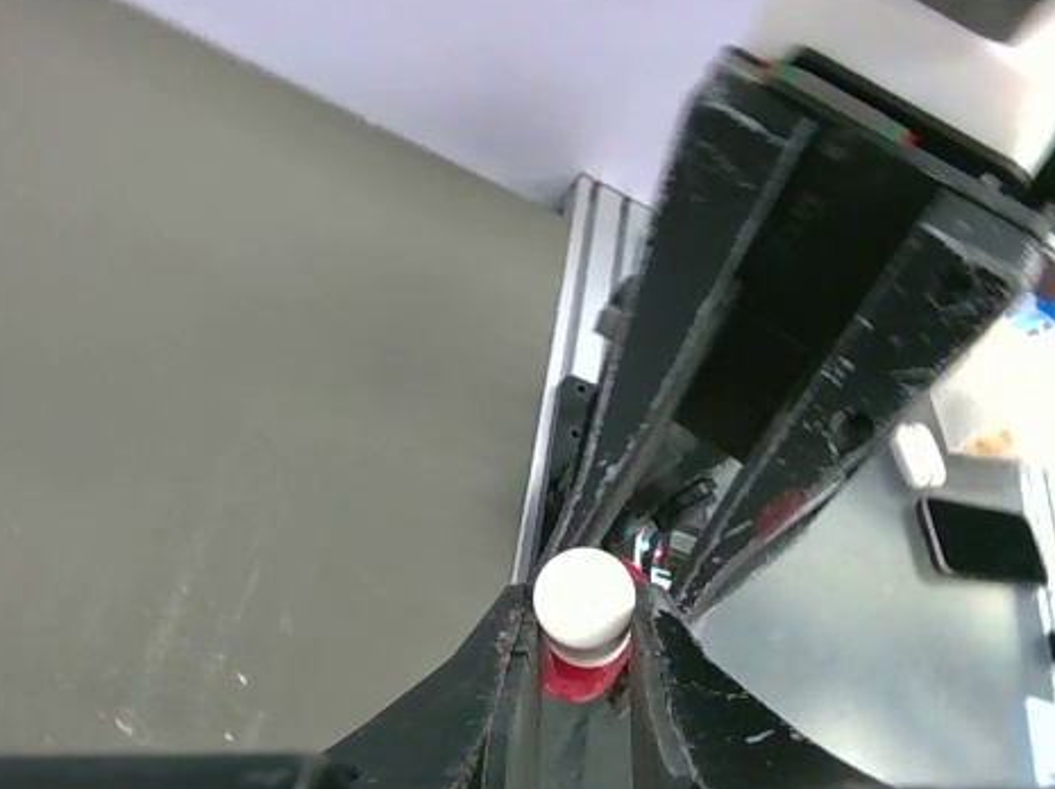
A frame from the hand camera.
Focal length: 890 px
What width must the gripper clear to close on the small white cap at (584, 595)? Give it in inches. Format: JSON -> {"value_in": 0.6}
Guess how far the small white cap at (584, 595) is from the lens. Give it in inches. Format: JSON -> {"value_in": 5.1}
